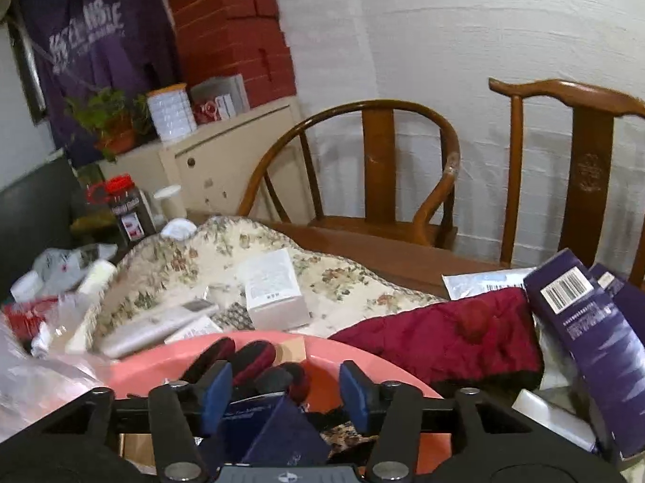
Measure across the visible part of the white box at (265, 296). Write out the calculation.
Physical size ≈ 6.3 cm
Edge pixels: (246, 303), (298, 285)
Size in pixels = √((298 - 246)² + (303 - 285)²) = 55 px
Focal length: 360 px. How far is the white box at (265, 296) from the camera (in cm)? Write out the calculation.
Depth = focal length × physical size / size in pixels = 360 × 6.3 / 55 = 41.2 cm
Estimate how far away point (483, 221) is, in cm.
115.4
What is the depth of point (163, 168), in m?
0.880
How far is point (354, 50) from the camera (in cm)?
106.7
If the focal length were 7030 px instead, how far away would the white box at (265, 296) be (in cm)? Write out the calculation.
Depth = focal length × physical size / size in pixels = 7030 × 6.3 / 55 = 805.3 cm
